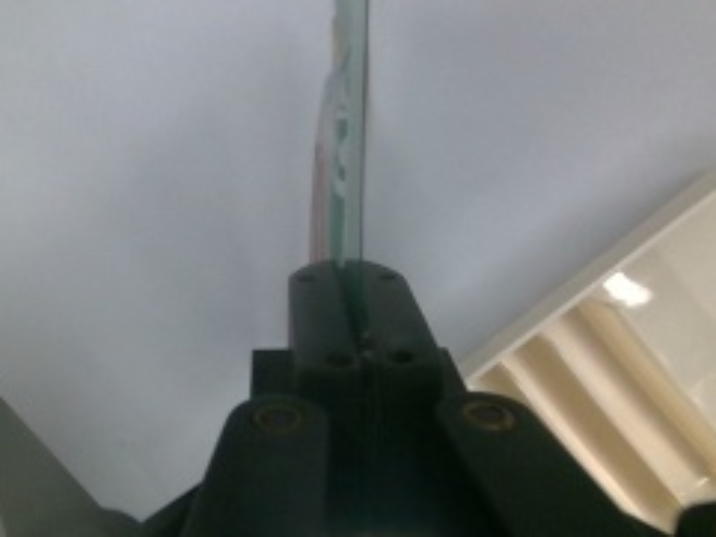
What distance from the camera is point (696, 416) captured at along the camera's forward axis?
0.348 meters

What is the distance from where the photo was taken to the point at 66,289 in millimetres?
345

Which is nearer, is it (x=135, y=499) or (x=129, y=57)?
(x=129, y=57)

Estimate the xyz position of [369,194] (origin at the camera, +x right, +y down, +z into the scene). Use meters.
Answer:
(0.005, -0.038, 0.339)

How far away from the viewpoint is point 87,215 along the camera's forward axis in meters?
0.339

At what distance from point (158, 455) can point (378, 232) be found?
0.585ft

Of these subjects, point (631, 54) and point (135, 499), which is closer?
point (631, 54)

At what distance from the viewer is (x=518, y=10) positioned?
327mm

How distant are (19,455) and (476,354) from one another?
0.355m

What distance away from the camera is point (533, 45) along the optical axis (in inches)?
12.96

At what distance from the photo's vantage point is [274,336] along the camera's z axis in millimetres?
350

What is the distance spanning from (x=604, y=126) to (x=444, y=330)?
129 mm

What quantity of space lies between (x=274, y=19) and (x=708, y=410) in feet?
0.973

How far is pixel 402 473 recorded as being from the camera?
0.086 metres

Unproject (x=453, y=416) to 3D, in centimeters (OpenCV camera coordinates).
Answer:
(1.1, 1.7, 7.6)

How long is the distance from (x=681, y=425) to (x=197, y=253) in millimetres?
266

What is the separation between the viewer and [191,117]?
0.332 meters

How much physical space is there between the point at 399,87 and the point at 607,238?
130 mm

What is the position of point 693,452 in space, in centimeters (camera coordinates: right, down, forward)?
(17.1, 9.5, 35.1)

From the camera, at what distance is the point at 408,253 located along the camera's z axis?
1.127 ft
